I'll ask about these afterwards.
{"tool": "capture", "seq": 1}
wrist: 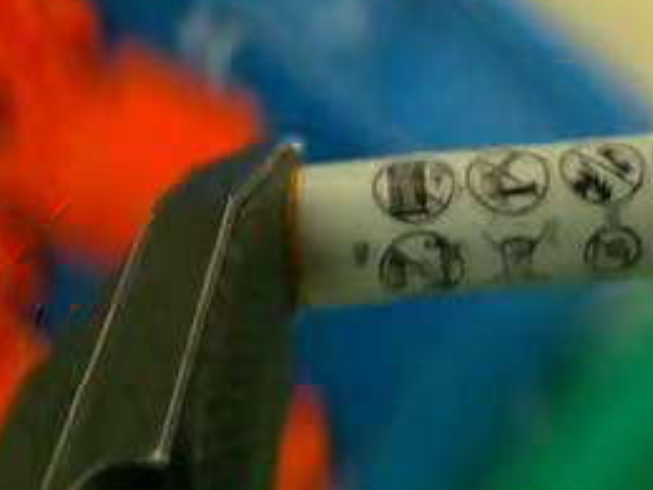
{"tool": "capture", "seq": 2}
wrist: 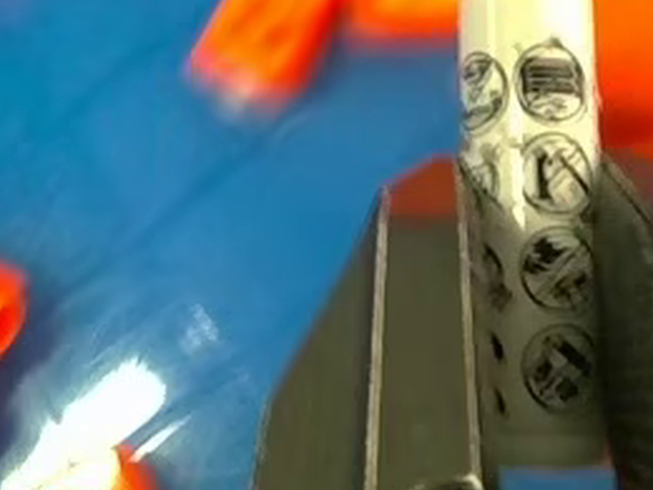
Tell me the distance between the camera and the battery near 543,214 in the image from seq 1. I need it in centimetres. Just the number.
9
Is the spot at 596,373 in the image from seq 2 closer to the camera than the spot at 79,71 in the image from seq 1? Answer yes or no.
yes
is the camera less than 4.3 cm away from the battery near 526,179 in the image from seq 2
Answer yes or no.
no
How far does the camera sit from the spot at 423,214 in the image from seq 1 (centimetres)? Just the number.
9
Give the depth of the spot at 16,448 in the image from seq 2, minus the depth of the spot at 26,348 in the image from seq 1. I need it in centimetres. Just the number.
-3
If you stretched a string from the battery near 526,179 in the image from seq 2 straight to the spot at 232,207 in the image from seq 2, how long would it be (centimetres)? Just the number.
7
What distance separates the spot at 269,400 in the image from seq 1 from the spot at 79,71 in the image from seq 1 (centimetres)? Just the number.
13
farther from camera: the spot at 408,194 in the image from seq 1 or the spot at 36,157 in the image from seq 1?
spot at 36,157 in the image from seq 1
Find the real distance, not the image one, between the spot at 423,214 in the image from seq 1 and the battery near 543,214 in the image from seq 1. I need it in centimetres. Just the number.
1
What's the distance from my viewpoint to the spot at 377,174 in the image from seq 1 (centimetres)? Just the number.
9
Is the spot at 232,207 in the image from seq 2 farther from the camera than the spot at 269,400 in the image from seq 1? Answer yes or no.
yes
